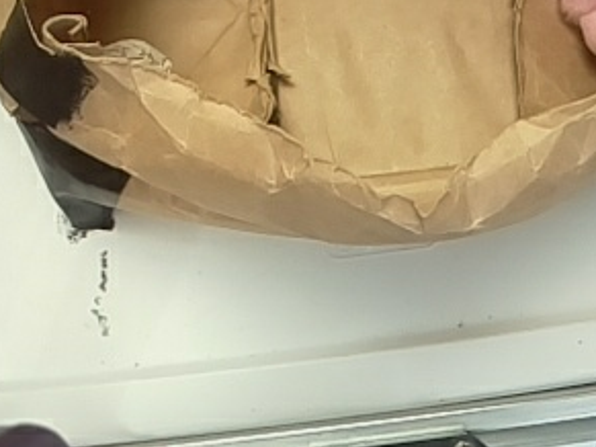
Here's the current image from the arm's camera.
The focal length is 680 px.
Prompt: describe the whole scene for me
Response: A crumpled, open brown container with a torn rim sits on a white surface, with black patches on its left side. There are some small dark marks on the white surface, and a bit of what looks like skin shows at the top right corner.

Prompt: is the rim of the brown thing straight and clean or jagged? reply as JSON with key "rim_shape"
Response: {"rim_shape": "jagged"}

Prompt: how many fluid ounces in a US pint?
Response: There are 16 US fluid ounces in a US pint.

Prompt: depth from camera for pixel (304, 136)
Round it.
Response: 29cm or so.

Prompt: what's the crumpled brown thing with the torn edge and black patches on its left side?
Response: It looks like an open cardboard box or paper bag with a ragged top.

